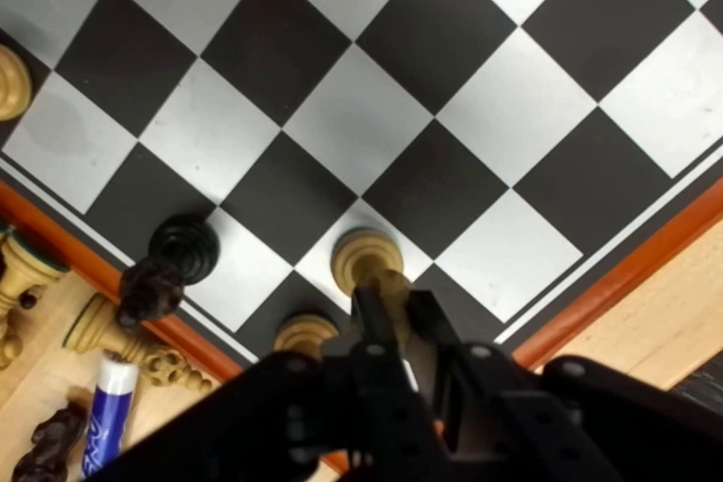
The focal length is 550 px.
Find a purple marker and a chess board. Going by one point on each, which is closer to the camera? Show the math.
Purple marker: at (118, 373), depth ≈ 25.1 cm
Chess board: at (503, 129), depth ≈ 19.7 cm
Comparison: 19.7 < 25.1
Closer to the camera: chess board
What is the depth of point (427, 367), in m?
0.144
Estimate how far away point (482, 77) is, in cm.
19.2
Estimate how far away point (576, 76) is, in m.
0.189
